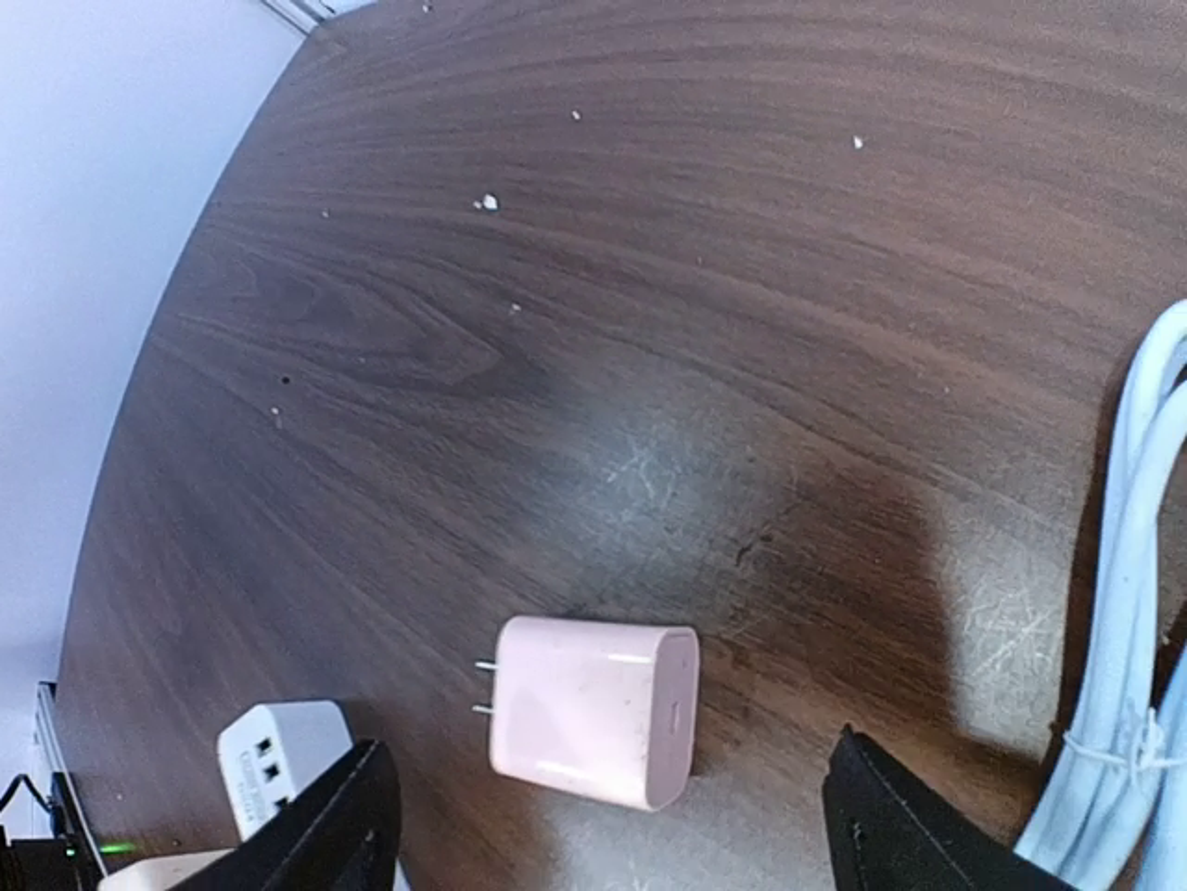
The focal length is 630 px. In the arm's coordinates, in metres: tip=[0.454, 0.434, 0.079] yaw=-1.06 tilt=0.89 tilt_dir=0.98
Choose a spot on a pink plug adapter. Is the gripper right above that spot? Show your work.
Pink plug adapter: pixel (590, 710)
Spot straight below the gripper: (728, 737)
Gap right in the picture: about -0.022 m
Gap up in the picture: about 0.010 m
Picture right, in the arm's axes = (cos(yaw), sin(yaw)) = (cos(-1.06), sin(-1.06)) = (0.489, -0.872)
Picture up, in the arm's axes = (-sin(yaw), cos(yaw)) = (0.872, 0.489)
Move = gap right * picture right + gap up * picture up = -0.022 * (0.489, -0.872) + 0.010 * (0.872, 0.489) = (-0.002, 0.024) m
Goal = tip + move = (0.454, 0.434) + (-0.002, 0.024) = (0.452, 0.458) m
Length of the move = sqrt((-0.002)^2 + 0.024^2) = 0.024 m
Lined up (within 0.02 m)? 0.024 >= 0.02, so no
